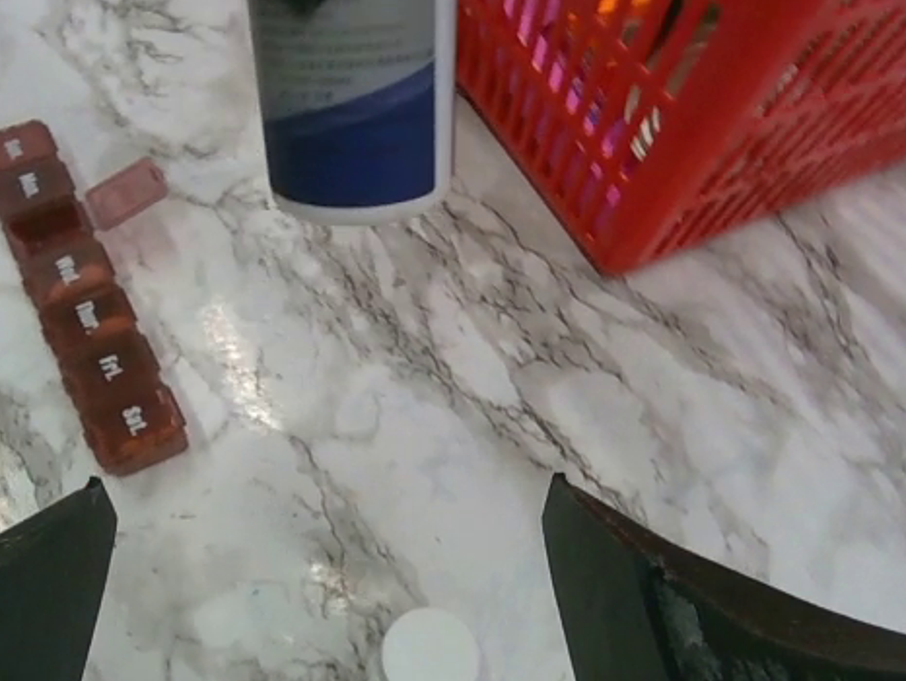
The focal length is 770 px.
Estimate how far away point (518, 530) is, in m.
0.333
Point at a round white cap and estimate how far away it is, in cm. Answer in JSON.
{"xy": [430, 660], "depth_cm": 30.4}
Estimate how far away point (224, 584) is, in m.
0.316
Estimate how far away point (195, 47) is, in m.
0.456
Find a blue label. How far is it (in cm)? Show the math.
Position in the image: (354, 74)
Edges: (257, 80), (434, 76)
Apparent size = √((434 − 257)² + (80 − 76)²) = 177 px
Actual size ≈ 4.3 cm
Depth = focal length × actual size ÷ apparent size = 770 × 4.3 ÷ 177 = 18.7 cm
